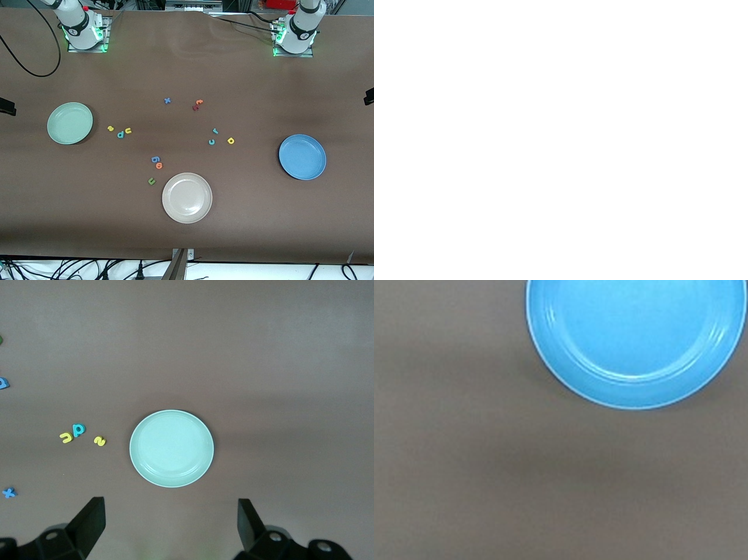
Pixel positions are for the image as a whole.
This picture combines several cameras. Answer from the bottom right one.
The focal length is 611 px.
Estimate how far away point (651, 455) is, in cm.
60.6
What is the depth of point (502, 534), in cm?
63.2
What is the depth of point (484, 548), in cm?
63.7
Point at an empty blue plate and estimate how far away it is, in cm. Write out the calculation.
Pixel: (638, 299)
Opposite edges: (525, 299), (747, 299)
Size in pixels = 747 - 525 = 222 px
Real size ~ 19.8 cm
Depth = focal length * real size / size in pixels = 611 * 19.8 / 222 = 54.5 cm
